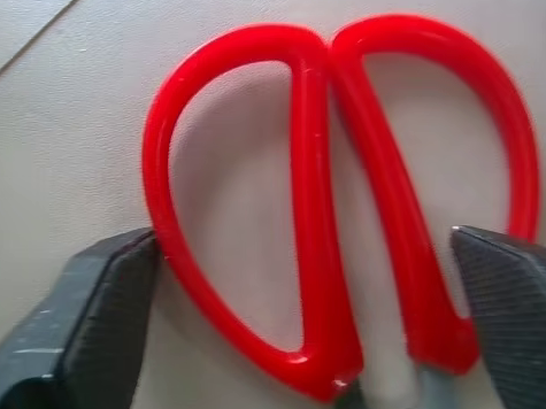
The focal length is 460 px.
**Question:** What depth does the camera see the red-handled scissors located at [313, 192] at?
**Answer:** The depth is 0.094 m.

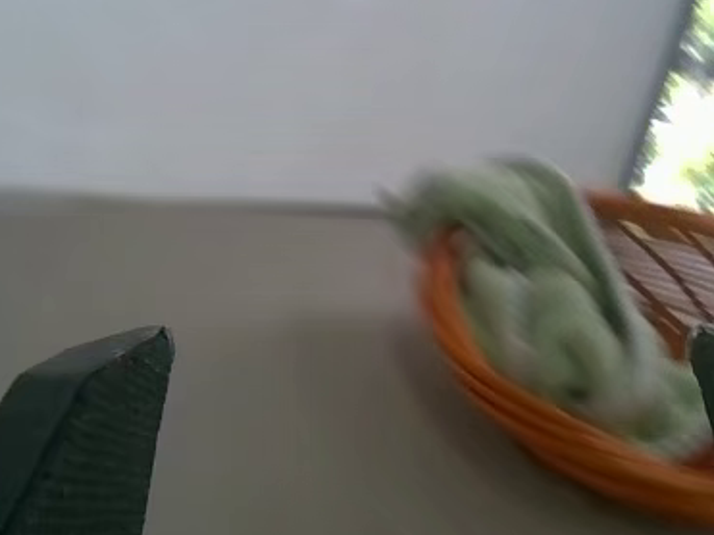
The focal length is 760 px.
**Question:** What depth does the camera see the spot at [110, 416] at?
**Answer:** The depth is 0.079 m.

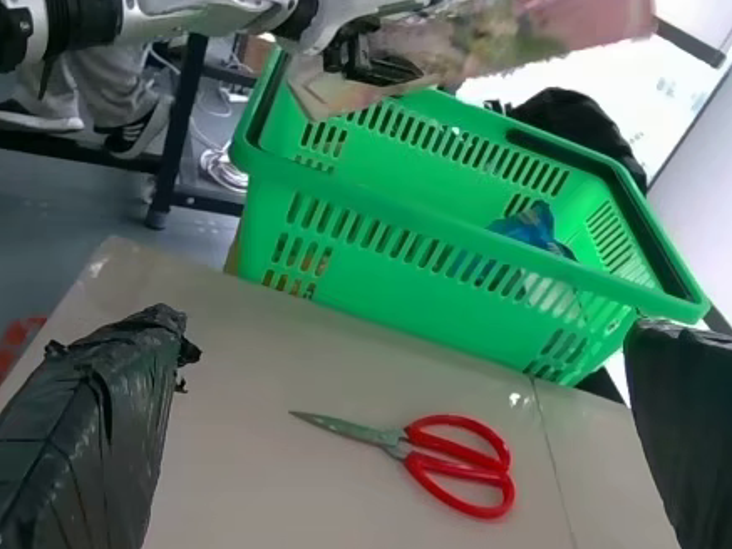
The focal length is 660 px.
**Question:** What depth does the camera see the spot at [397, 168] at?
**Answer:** The depth is 0.741 m.

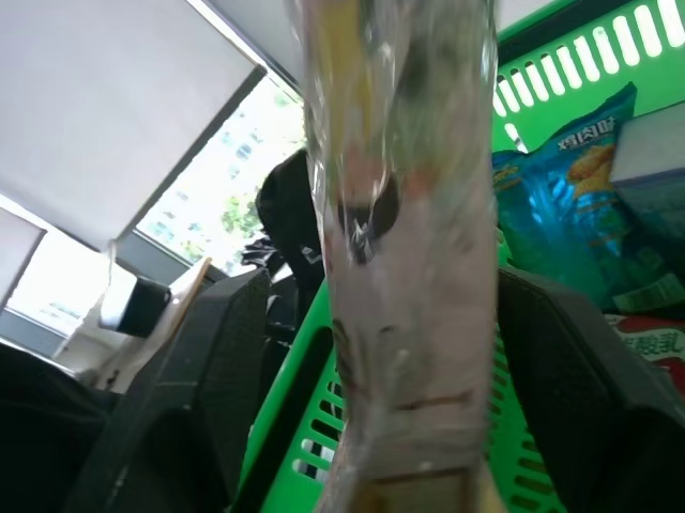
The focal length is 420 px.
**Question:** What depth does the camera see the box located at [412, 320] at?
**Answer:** The depth is 0.072 m.

